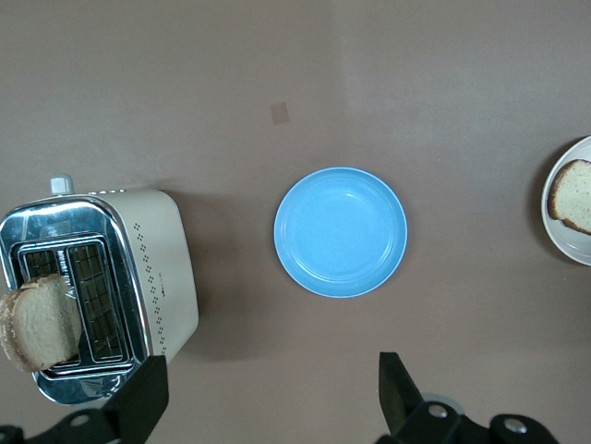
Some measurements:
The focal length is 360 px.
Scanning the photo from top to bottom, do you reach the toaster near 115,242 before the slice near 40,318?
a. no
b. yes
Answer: b. yes
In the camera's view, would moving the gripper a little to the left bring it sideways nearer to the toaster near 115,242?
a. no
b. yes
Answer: b. yes
